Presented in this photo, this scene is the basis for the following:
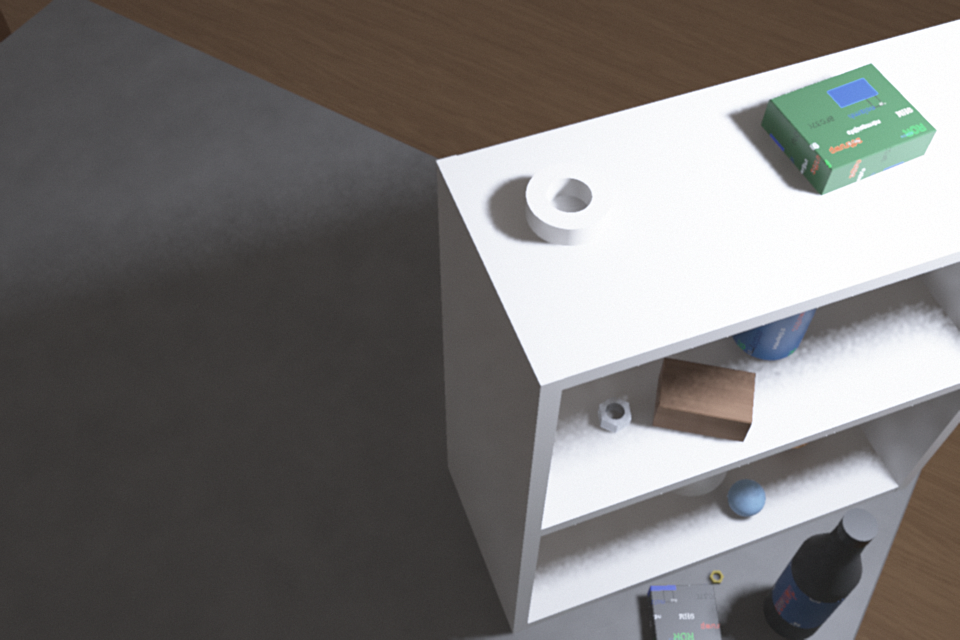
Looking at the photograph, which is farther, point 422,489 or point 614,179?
point 422,489

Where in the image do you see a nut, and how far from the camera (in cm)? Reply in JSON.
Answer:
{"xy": [618, 407], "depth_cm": 93.0}

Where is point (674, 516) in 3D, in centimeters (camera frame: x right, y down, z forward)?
(21.0, 21.3, 114.4)

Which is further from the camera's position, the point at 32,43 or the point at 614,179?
the point at 32,43

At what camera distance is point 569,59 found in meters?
2.56

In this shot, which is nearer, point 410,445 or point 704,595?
point 704,595

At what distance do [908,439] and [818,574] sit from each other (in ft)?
0.78

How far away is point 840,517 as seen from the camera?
116.1 centimetres

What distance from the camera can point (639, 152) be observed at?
2.549 ft

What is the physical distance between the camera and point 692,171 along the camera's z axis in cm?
76.7

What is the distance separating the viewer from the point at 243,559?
3.703 ft

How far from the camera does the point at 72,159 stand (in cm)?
144.3

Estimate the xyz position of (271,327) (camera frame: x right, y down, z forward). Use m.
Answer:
(-0.255, 0.009, 1.293)

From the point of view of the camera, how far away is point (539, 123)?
243.7 centimetres

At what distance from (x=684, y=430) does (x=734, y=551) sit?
0.925ft

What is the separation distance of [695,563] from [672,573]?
0.088 ft

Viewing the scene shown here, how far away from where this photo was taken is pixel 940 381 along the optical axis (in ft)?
3.14

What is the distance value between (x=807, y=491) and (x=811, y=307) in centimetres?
50.4
